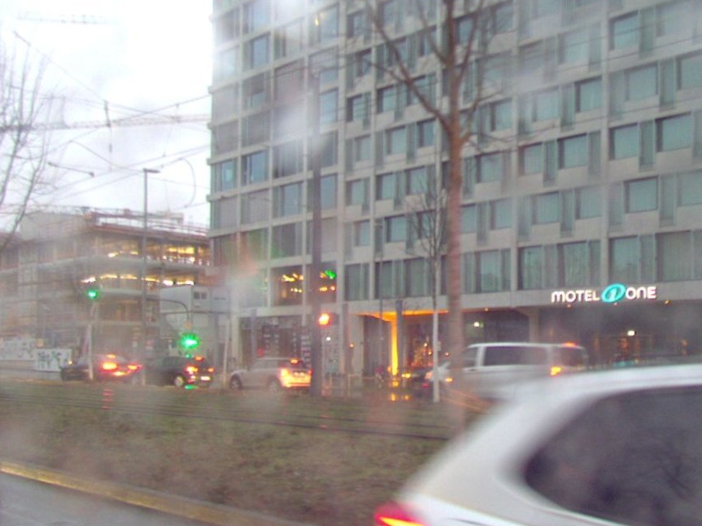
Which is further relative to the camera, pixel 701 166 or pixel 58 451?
pixel 701 166

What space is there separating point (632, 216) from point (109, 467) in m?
35.3

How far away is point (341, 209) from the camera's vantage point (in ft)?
184

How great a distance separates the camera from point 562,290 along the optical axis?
1684 inches

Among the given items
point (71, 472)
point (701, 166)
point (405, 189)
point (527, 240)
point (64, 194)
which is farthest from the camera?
point (405, 189)

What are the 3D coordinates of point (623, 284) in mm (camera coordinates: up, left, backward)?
(-1021, -14002, -40217)

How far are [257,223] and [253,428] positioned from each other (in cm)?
5309

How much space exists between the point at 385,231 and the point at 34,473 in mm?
44599

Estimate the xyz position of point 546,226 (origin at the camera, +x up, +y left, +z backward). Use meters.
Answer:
(1.92, -10.77, -43.63)

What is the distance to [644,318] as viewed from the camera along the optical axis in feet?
135

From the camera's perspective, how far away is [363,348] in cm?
5633

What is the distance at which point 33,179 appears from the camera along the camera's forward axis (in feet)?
48.7

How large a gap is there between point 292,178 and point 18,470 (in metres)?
55.1

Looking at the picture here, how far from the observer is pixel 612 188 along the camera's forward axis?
40929mm

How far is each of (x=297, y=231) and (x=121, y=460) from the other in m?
52.9

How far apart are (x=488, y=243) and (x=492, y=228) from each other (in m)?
0.99

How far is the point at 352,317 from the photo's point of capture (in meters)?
55.1

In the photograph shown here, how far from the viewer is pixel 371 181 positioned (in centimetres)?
5413

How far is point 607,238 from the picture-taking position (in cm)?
4077

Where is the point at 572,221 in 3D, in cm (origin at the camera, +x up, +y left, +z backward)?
(218, -1185, -4241)

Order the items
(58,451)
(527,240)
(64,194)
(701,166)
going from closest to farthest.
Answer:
(58,451) < (64,194) < (701,166) < (527,240)

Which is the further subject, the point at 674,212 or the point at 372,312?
the point at 372,312
